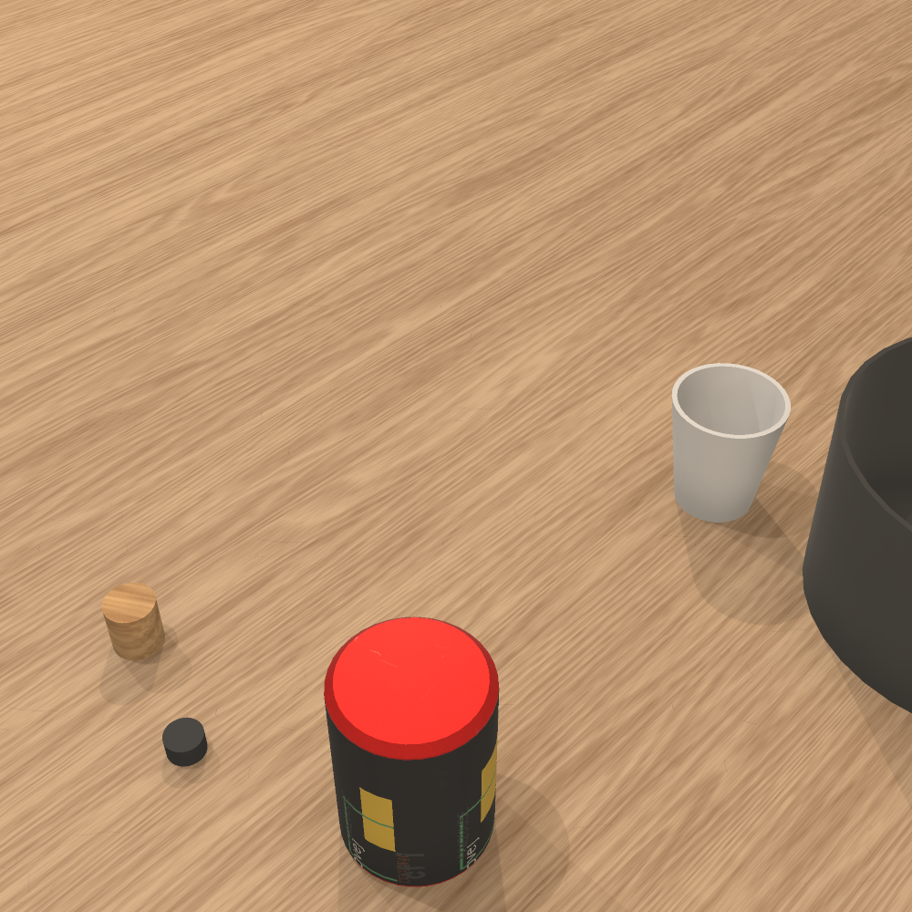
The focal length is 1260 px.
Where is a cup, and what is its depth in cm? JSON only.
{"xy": [718, 459], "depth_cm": 70.6}
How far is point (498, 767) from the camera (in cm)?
62.4
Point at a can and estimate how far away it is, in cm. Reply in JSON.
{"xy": [413, 749], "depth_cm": 50.4}
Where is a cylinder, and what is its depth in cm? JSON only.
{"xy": [133, 621], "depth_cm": 65.3}
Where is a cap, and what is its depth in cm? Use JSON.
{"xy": [184, 741], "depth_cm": 62.1}
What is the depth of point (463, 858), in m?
0.57
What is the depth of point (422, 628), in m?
0.55
